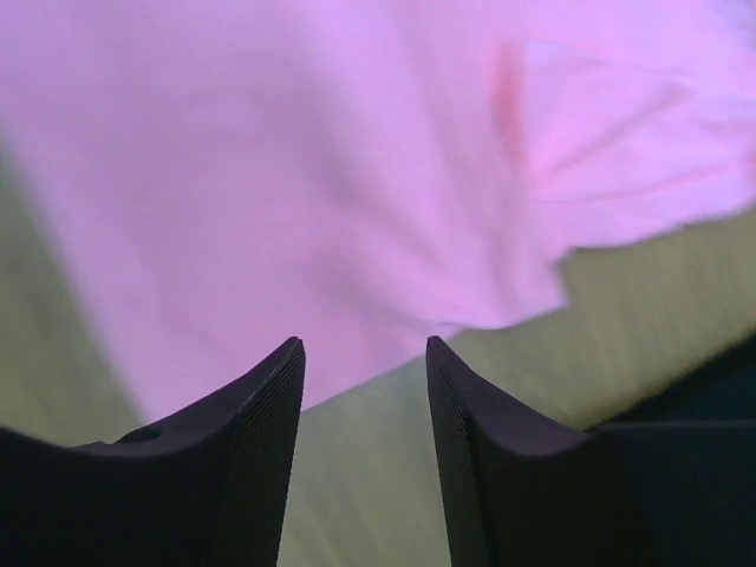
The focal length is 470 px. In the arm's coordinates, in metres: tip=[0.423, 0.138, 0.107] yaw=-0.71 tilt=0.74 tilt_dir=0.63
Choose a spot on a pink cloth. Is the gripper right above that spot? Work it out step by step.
Pink cloth: at (363, 177)
Going straight down, the gripper lands at: (336, 302)
Offset right in the picture ≈ 0.014 m
Offset up in the picture ≈ 0.058 m
Picture right, in the arm's axes = (cos(yaw), sin(yaw)) = (cos(-0.71), sin(-0.71)) = (0.758, -0.652)
Picture up, in the arm's axes = (-sin(yaw), cos(yaw)) = (0.652, 0.758)
Move = offset right × picture right + offset up × picture up = 0.014 × (0.758, -0.652) + 0.058 × (0.652, 0.758) = (0.048, 0.035) m
Target = tip + move = (0.423, 0.138) + (0.048, 0.035) = (0.471, 0.173) m
Distance to move = √(0.048² + 0.035²) = 0.059 m
Lined up (within 0.02 m)? 0.059 ≥ 0.02, so no
